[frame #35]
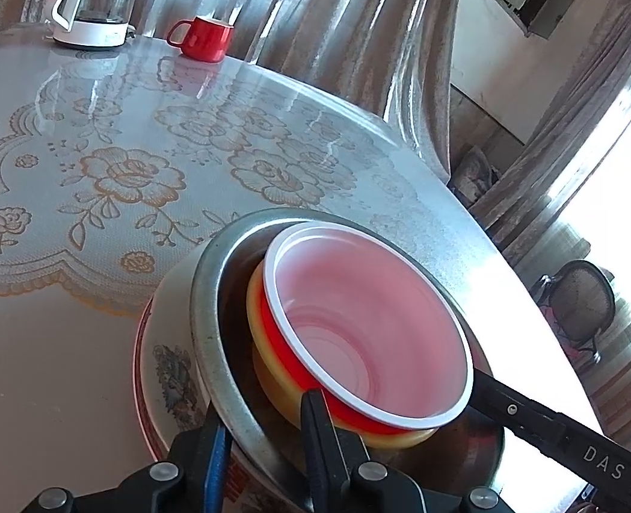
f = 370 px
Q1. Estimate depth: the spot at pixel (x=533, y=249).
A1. Around 2228 mm.

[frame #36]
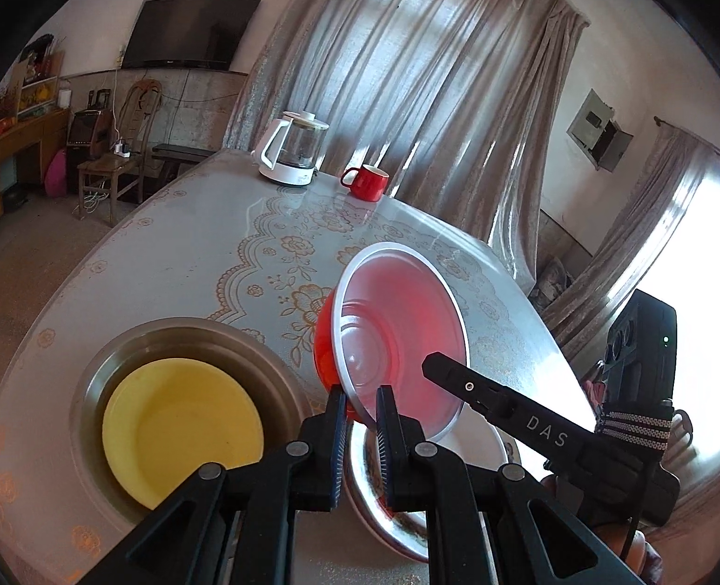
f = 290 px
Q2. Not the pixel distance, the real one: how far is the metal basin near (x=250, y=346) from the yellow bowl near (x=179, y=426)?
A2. Around 87 mm.

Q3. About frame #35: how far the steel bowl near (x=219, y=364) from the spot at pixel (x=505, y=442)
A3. Around 154 mm.

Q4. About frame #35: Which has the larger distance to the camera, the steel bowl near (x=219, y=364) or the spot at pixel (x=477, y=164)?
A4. The spot at pixel (x=477, y=164).

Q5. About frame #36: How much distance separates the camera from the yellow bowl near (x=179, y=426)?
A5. Around 166 mm.

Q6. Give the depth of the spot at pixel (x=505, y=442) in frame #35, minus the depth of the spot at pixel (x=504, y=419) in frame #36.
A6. 46 mm.

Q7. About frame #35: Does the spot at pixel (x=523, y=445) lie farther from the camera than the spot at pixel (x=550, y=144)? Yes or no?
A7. No.

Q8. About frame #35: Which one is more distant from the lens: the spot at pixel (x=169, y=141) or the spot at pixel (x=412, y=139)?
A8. The spot at pixel (x=412, y=139).

